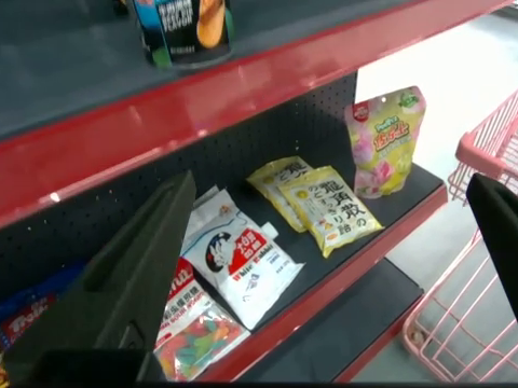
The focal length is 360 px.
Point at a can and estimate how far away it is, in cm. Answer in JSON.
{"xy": [186, 26], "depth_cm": 22.8}
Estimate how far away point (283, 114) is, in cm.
73.4
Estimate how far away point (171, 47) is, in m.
0.237
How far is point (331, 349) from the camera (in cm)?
87.0
